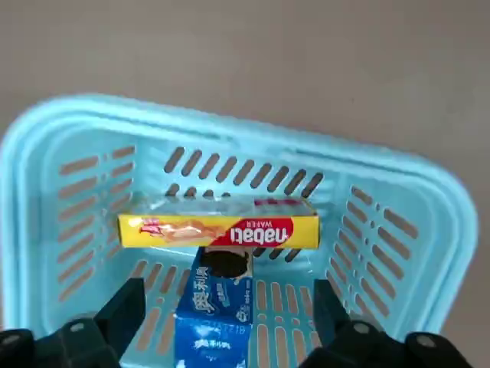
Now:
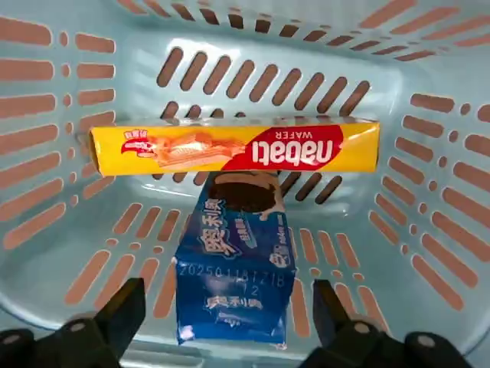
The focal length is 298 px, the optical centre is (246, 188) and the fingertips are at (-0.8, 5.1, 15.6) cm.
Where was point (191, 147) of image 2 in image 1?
[188, 231]
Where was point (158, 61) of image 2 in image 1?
[166, 156]
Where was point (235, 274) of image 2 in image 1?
[213, 326]
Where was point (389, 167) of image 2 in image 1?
[338, 237]
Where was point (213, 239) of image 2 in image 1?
[201, 300]
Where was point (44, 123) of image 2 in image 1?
[87, 215]
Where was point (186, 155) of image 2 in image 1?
[184, 236]
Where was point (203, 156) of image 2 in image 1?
[196, 237]
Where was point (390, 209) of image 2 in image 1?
[338, 271]
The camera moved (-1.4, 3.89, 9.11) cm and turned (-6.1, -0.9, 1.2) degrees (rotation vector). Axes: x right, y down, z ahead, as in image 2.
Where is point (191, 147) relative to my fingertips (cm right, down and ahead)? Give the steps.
Same point in image 1: (188, 231)
Lens distortion: small
Without the rotation = (188, 231) rotated by (6.1, 0.9, -1.2) degrees = (194, 200)
Disparity in y = 200 - 147 = 53 px
Pixels from centre = 200 - 188 = 12 px
Depth = (focal length * move down - pixels from centre * move ahead) / disparity = (298 * 3.89 - 12 * 9.11) / 53 = (1159.22 - 109.32) / 53 = 1049.9 / 53 = 19.8 cm
Right of the camera = (x - centre x) * depth / focal length = (191 - 246) * 19.8 / 298 = -3.7 cm
Down from the camera = (y - centre y) * depth / focal length = (147 - 188) * 19.8 / 298 = -2.7 cm
Offset = (right, down, depth) - fingertips = (-3.7, -2.7, 19.8) - (-0.8, 5.1, 15.6) = (-2.9, -7.8, 4.2) cm
Between the fingers? no
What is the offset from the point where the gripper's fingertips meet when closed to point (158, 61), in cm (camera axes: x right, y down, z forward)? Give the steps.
Same point in image 1: (166, 156)
Lens distortion: small
Without the rotation = (166, 156) rotated by (6.1, 0.9, -1.2) degrees = (169, 125)
Disparity in y = 125 - 61 = 64 px
Pixels from centre = 125 - 188 = -63 px
Depth = (focal length * move down - pixels from centre * move ahead) / disparity = (298 * 3.89 - (-63) * 9.11) / 64 = (1159.22 - (-573.93)) / 64 = 1733.15 / 64 = 27.1 cm
Right of the camera = (x - centre x) * depth / focal length = (158 - 246) * 27.1 / 298 = -8.0 cm
Down from the camera = (y - centre y) * depth / focal length = (61 - 188) * 27.1 / 298 = -11.5 cm
Offset = (right, down, depth) - fingertips = (-8.0, -11.5, 27.1) - (-0.8, 5.1, 15.6) = (-7.2, -16.6, 11.5) cm
Between the fingers? no
